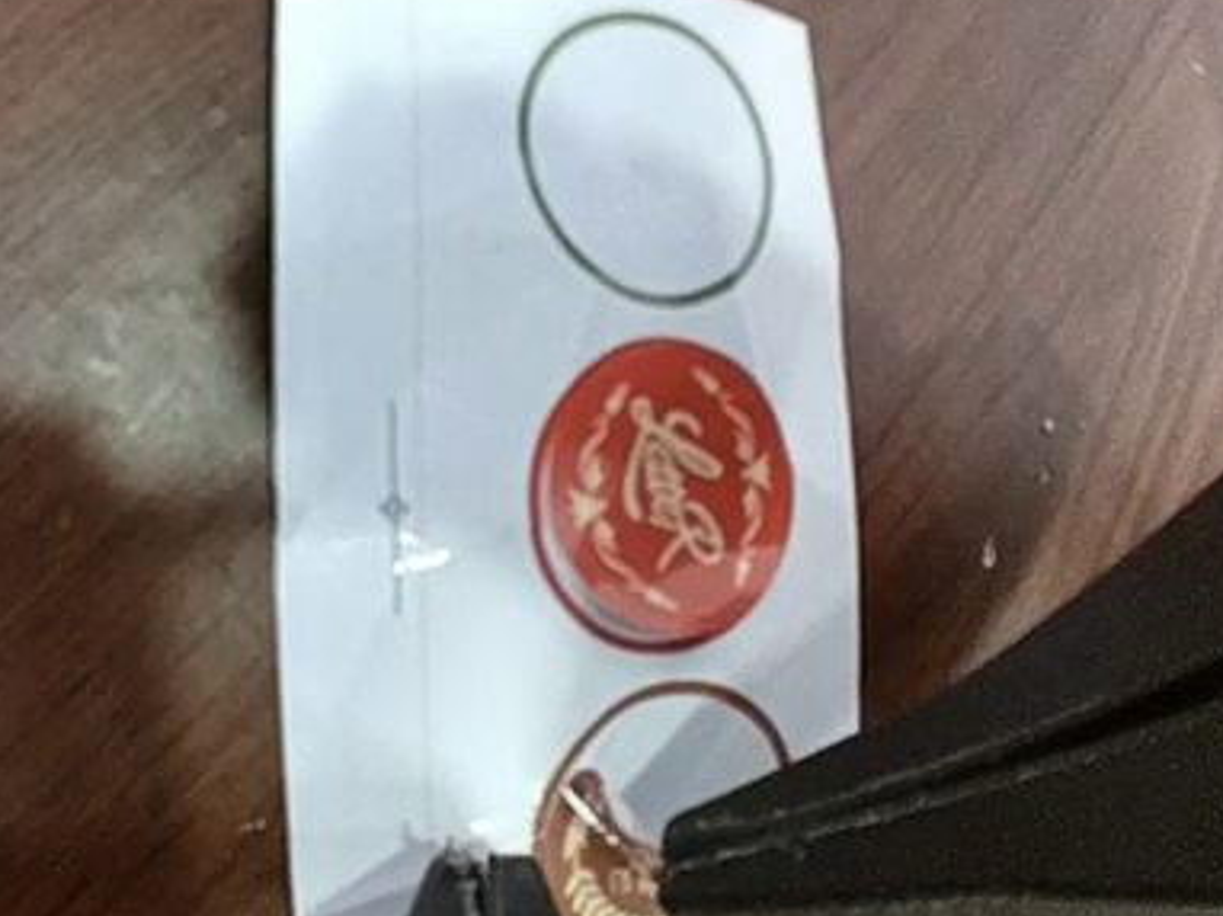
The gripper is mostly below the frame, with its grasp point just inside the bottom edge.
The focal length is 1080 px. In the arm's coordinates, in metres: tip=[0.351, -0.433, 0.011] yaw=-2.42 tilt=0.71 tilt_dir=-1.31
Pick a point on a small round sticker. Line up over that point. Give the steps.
Small round sticker: pixel (661, 472)
Where the gripper would land: (466, 890)
Error right in the image ≈ 0.020 m
Error up in the image ≈ 0.042 m
Image right, in the arm's axes = (cos(yaw), sin(yaw)) = (cos(-2.42), sin(-2.42)) = (-0.751, -0.661)
Image up, in the arm's axes = (-sin(yaw), cos(yaw)) = (0.661, -0.751)
Move = error right × image right + error up × image up = 0.020 × (-0.751, -0.661) + 0.042 × (0.661, -0.751) = (0.013, -0.045) m
Goal = tip + move = (0.351, -0.433) + (0.013, -0.045) = (0.364, -0.478) m
Length of the move = √(0.013² + (-0.045)²) = 0.047 m
Lined up before moving (within 0.02 m)? 0.047 ≥ 0.02, so no
